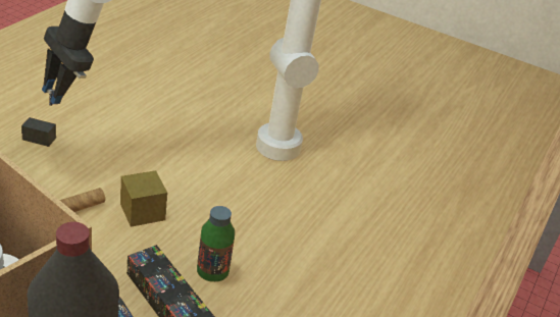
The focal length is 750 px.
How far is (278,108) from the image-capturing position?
129.9cm

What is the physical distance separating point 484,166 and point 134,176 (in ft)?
2.20

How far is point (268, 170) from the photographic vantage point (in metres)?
1.32

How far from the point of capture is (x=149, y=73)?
4.990ft

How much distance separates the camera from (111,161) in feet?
4.17

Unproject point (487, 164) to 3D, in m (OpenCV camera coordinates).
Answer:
(0.393, 0.012, 1.436)

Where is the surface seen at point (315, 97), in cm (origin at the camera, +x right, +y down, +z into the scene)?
(7.3, -12.6, 154.3)

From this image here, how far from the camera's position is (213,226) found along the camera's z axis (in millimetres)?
1033

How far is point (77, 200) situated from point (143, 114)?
302mm

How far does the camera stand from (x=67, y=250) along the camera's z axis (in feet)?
2.20

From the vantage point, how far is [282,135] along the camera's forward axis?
1.33 meters

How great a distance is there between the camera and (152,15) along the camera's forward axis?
5.686 ft

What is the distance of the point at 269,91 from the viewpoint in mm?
1536

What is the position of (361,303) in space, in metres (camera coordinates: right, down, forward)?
(0.118, 0.211, 1.093)
